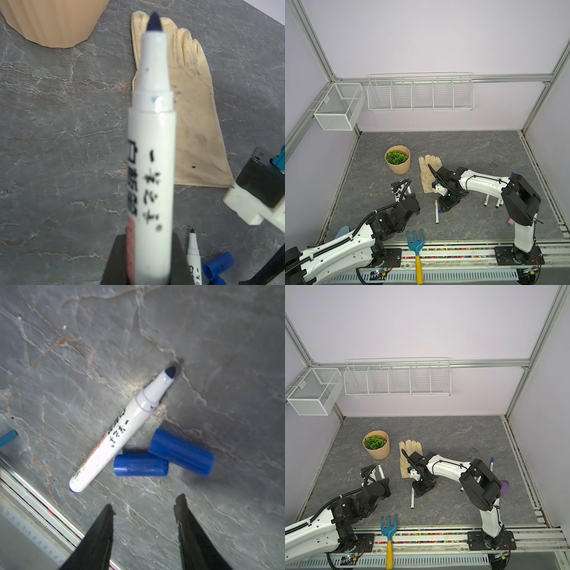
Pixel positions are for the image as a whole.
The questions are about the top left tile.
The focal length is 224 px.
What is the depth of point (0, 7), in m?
0.232
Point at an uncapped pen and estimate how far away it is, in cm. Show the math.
Position in the image: (152, 139)
Edges: (127, 168), (174, 169)
Size in pixels = sqrt((174 - 127)^2 + (169 - 168)^2) = 47 px
Actual size: about 1.2 cm
Distance from the camera = focal length * actual size / size in pixels = 224 * 1.2 / 47 = 5.7 cm
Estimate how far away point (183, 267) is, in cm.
6.5
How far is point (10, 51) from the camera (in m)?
0.241
